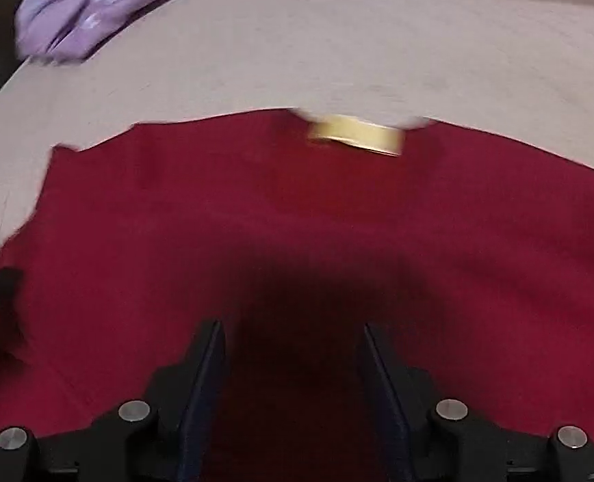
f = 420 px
camera to the surface at (318, 199) longer than camera to the surface at (261, 298)? Answer yes or no.
Yes.
Depth reading at the surface at (282, 372)?
17.5 cm.
Range to the surface at (279, 374)?
17.5 cm.
I need to know which is nearer the camera, the surface at (566, 11) or the surface at (565, 367).
The surface at (565, 367).
Can you tell how far the surface at (353, 412) is from the camera?
15.9 cm.
What's the length of the vector from the surface at (566, 11) to the surface at (565, 367)?
32.9 cm.
Please determine how far apart the surface at (279, 374) and the surface at (318, 199) are.
9.7 cm.
